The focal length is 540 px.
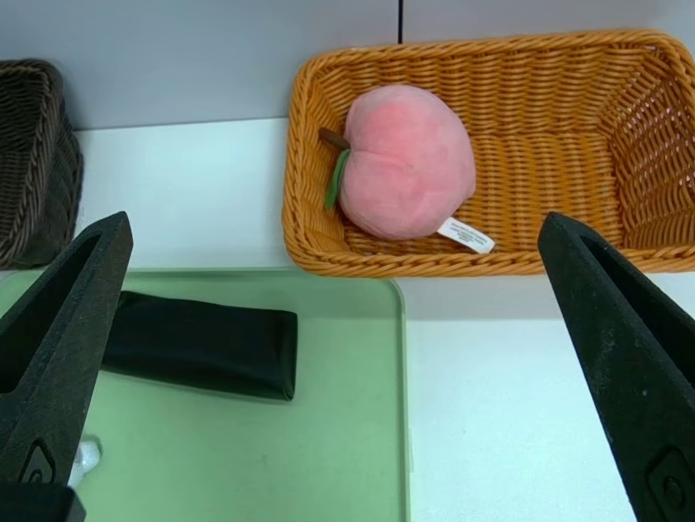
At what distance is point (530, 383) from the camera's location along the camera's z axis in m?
0.42

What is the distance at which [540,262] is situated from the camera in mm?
364

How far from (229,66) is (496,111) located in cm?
23.6

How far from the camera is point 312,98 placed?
444mm

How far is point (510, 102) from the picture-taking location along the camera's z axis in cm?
47.0

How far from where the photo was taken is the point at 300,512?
394 mm

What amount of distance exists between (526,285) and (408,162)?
14.9cm

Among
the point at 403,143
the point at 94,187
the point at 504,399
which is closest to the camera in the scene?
the point at 403,143

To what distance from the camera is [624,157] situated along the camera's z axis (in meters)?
0.46

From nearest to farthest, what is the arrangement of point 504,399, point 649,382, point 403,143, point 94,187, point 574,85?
1. point 649,382
2. point 403,143
3. point 504,399
4. point 574,85
5. point 94,187

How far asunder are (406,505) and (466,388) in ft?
0.32

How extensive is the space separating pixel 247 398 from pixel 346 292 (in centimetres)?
11.9

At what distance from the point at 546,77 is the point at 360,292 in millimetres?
230

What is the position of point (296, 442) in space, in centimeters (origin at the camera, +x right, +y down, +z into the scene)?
(-4.0, 14.0, 41.3)

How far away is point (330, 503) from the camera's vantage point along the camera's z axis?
0.40m

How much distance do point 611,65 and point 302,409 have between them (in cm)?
36.3

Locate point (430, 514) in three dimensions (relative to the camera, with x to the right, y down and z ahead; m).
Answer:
(0.058, 0.180, 0.391)

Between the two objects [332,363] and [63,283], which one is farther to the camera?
[332,363]

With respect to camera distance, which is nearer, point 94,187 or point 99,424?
point 99,424

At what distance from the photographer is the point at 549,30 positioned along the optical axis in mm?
441

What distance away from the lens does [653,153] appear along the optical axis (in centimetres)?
43.5

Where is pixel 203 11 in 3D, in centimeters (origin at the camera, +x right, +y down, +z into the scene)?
(-11.4, -19.7, 40.9)

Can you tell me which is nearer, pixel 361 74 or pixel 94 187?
pixel 361 74
